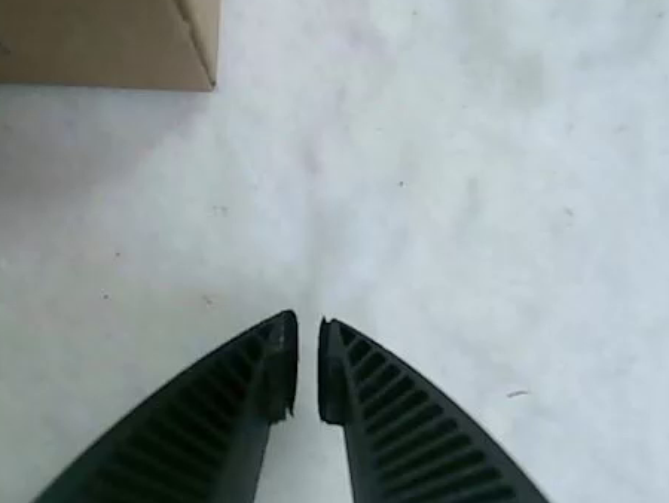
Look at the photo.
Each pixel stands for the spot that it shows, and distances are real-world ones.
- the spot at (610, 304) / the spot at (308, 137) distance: 8.0 cm
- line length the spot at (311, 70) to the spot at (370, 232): 4.0 cm
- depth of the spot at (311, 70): 15.5 cm
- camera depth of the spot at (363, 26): 15.7 cm
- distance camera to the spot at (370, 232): 15.3 cm
